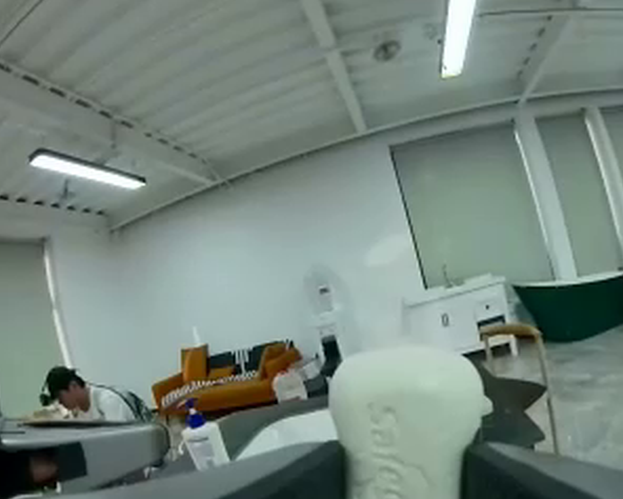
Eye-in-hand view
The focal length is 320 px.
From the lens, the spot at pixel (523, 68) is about 8.4 feet away.
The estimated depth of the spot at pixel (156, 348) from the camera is 13.3 feet.
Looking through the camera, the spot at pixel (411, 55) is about 7.9 feet away.
